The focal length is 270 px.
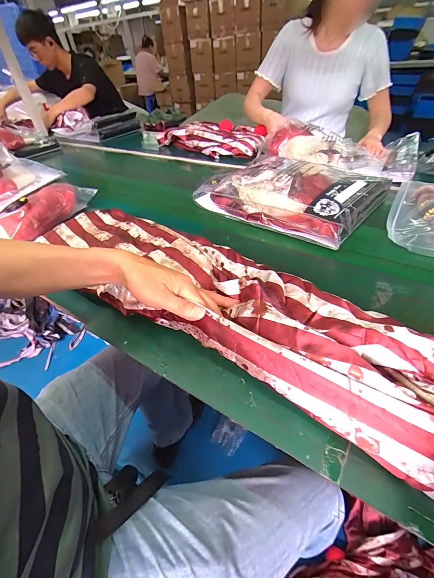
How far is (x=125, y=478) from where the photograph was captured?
0.431 m

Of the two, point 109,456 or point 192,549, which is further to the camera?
point 109,456

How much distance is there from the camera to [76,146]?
57.30 inches

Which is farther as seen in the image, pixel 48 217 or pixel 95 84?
pixel 95 84

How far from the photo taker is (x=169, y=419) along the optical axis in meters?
0.860

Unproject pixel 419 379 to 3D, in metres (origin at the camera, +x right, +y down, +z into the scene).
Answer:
(0.222, 0.099, 0.299)

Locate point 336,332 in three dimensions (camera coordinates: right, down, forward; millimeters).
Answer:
(142, 51, 323)

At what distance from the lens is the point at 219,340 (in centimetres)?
33.8

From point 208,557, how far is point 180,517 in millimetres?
58

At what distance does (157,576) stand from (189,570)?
0.038 metres

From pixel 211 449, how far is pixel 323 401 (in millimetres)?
831

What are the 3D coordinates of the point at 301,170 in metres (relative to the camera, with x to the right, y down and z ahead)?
(0.201, -0.280, 0.643)

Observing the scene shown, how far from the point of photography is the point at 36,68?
1999mm

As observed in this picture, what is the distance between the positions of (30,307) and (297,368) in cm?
161.5

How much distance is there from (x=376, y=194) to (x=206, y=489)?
2.205 feet

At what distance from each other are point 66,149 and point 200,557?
72.24 inches

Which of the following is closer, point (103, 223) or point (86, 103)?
point (103, 223)

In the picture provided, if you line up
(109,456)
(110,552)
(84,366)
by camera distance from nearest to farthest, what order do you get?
1. (110,552)
2. (109,456)
3. (84,366)

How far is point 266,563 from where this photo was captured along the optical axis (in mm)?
356

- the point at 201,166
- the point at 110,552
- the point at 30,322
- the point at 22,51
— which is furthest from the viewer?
the point at 22,51

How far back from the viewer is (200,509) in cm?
38.8

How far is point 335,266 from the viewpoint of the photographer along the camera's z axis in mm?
527

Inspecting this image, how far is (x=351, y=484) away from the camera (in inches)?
10.44
